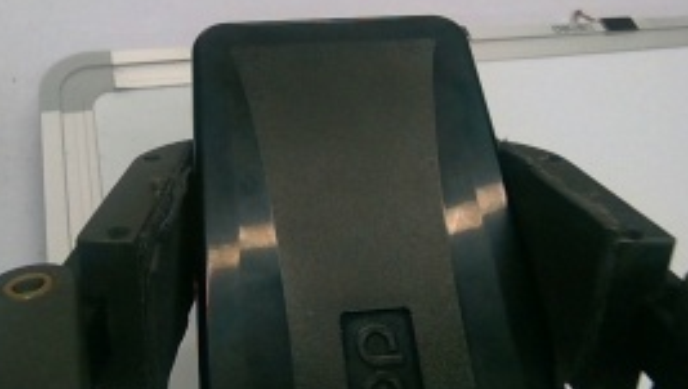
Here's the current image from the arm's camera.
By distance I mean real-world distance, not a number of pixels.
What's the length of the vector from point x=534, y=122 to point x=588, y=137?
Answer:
24 mm.
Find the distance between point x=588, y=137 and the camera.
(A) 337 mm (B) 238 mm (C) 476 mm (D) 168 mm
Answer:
B
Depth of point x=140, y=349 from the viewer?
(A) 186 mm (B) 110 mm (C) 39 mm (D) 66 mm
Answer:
D
